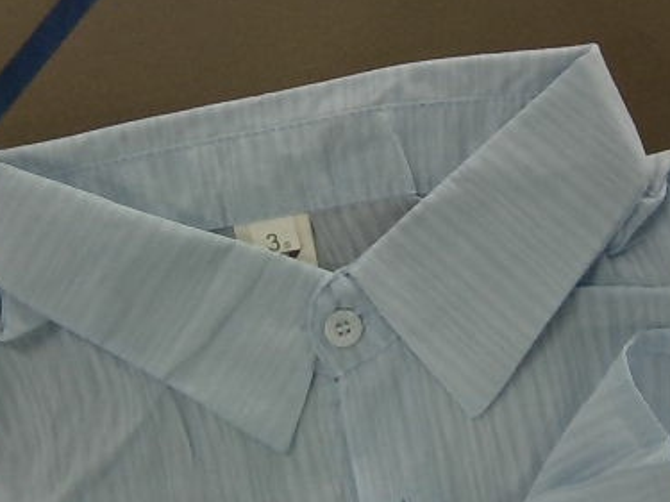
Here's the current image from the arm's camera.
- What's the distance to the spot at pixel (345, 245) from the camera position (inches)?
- About 10.7 inches.
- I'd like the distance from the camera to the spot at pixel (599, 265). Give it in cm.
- About 26.5 centimeters.
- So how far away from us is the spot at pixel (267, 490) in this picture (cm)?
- About 27.8 centimeters.
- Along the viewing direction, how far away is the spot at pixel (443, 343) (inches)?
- About 10.6 inches.
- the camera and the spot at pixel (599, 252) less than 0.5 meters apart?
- Yep.
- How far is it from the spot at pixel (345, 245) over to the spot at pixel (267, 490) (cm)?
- About 8.5 centimeters.
